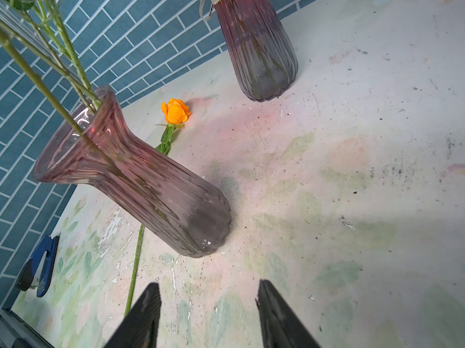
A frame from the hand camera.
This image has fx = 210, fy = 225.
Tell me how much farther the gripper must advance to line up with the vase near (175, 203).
roughly 13.1 cm

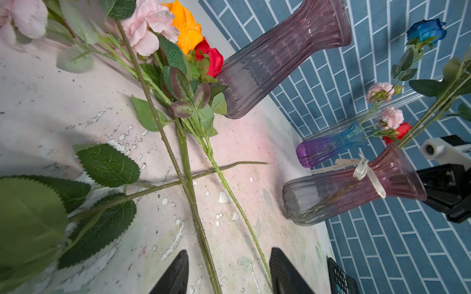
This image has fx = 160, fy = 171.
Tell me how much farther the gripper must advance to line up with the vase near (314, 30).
roughly 21.9 cm

